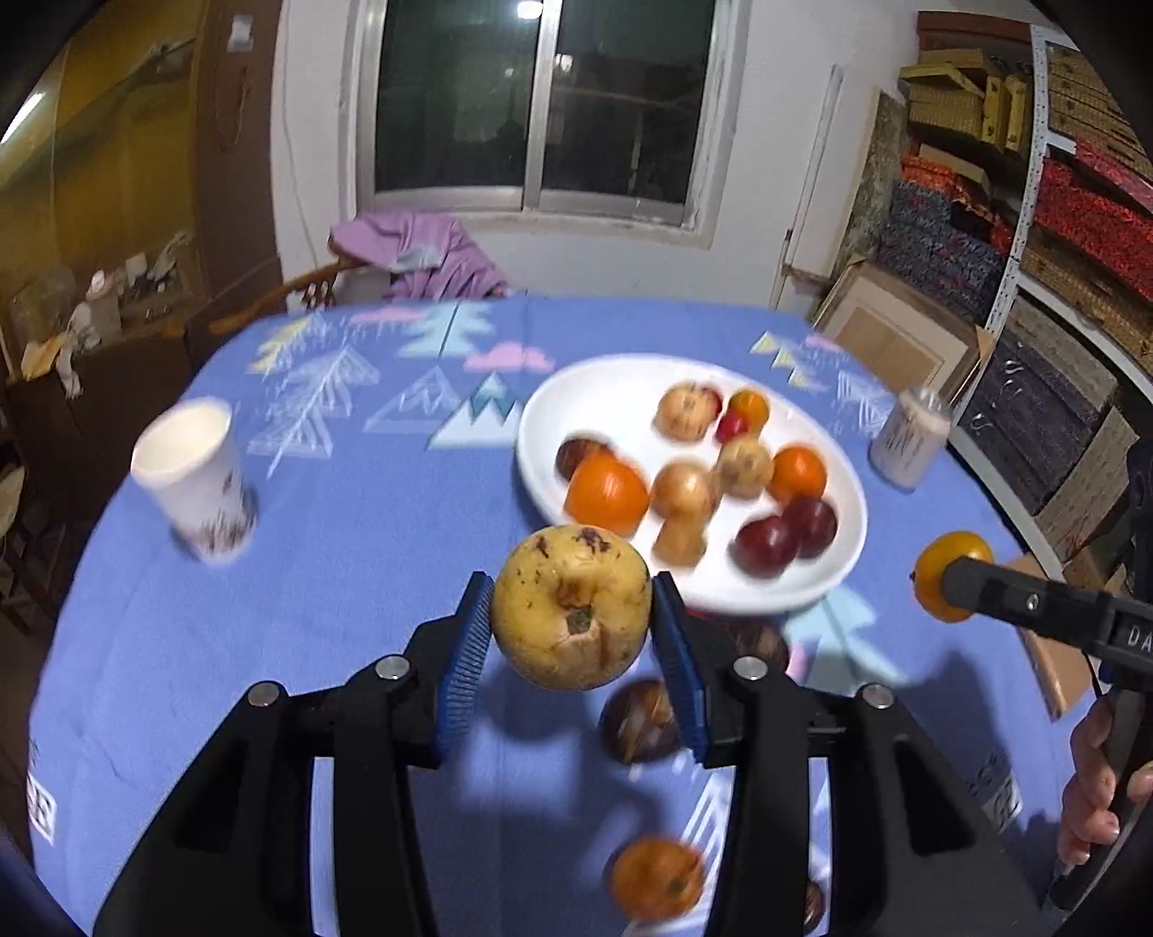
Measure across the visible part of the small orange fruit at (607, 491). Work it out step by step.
True size ≈ 4.6 cm
Edge pixels: (570, 480), (648, 504)
Apparent size = √((648 - 570)² + (504 - 480)²) = 82 px
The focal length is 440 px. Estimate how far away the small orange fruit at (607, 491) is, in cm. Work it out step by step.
Depth = focal length · true size / apparent size = 440 · 4.6 / 82 = 24.7 cm
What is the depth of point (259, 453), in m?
0.30
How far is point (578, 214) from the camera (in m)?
1.26
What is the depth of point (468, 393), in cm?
38.0
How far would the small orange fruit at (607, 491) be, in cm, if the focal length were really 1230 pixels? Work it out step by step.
Depth = focal length · true size / apparent size = 1230 · 4.6 / 82 = 69.0 cm
